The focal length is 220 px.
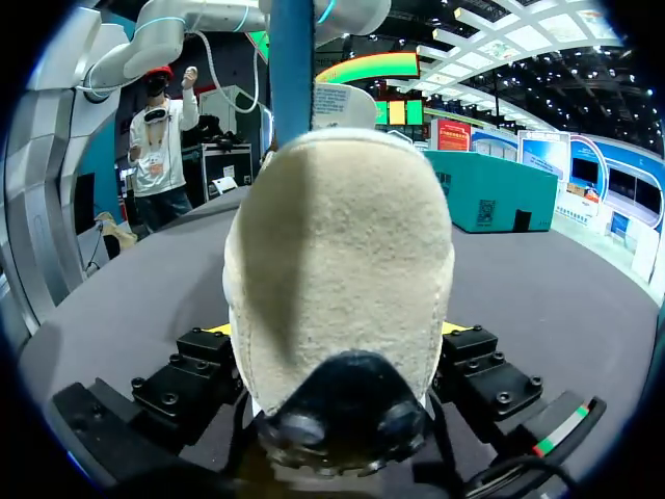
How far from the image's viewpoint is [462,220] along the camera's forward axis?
35.3 cm

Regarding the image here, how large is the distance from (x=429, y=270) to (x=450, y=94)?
874.6cm

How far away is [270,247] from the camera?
5.8 cm

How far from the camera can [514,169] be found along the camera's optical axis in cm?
29.3

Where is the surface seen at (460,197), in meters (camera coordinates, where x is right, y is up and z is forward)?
(0.227, 0.077, 0.355)

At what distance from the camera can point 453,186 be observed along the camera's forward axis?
0.376 metres

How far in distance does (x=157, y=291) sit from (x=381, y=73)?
304.53 inches

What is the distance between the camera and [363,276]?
57mm

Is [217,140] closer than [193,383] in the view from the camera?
No

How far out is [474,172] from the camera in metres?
0.307

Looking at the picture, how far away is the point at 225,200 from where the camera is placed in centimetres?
61.4

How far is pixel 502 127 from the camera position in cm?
573.5

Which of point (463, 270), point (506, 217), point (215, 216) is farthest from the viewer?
point (215, 216)

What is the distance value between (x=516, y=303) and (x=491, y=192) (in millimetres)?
230

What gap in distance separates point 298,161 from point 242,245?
0.092 ft

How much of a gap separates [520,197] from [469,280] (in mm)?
271

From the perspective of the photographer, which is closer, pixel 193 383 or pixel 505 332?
pixel 193 383

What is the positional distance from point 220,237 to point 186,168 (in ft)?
6.386

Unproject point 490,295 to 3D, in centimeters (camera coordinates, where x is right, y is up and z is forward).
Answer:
(15.2, -5.6, 17.4)

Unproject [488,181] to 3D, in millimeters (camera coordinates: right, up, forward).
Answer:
(259, 98, 302)

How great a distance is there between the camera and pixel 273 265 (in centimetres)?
5.7

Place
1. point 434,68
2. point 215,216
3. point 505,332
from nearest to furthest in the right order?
point 505,332, point 215,216, point 434,68

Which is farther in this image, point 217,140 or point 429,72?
point 429,72
